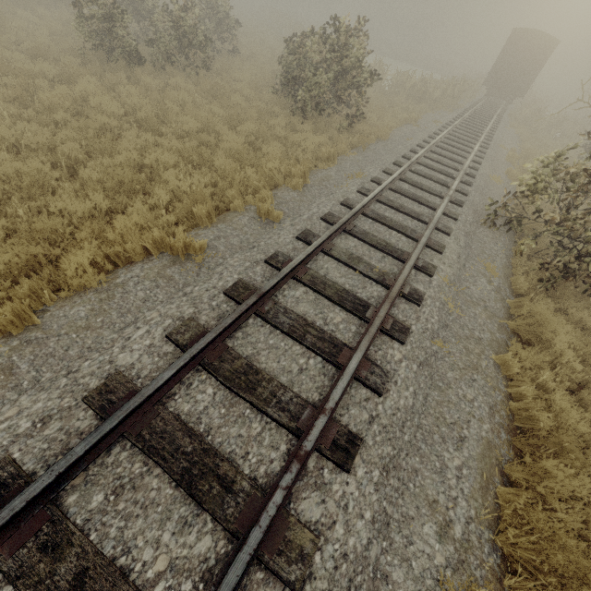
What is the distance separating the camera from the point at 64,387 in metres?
2.94

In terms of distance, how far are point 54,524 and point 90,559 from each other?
1.27 feet

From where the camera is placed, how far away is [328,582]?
2.36m

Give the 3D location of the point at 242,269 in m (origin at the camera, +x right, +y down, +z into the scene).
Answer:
(-0.84, -0.41, 4.65)

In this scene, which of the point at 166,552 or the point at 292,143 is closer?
the point at 166,552

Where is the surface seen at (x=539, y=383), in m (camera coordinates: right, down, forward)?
(4.14, 1.50, 5.01)

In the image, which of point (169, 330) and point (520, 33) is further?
point (520, 33)

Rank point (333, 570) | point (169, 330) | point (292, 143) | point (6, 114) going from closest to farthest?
point (333, 570) < point (169, 330) < point (6, 114) < point (292, 143)

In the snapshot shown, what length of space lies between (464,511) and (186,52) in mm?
17278

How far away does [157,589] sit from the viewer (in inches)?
83.7

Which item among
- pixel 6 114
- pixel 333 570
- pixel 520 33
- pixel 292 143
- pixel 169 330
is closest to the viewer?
pixel 333 570

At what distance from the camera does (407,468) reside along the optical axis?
3236 mm

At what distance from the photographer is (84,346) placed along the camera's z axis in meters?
3.40

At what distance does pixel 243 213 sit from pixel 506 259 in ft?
21.2

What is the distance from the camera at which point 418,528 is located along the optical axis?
9.41ft

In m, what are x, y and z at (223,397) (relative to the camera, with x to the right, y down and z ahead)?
(-0.77, 1.10, 3.19)

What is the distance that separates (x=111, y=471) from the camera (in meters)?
2.54

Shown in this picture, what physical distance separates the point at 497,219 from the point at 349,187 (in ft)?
13.6

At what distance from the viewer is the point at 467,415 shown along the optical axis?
12.7ft

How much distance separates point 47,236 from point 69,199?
1033mm
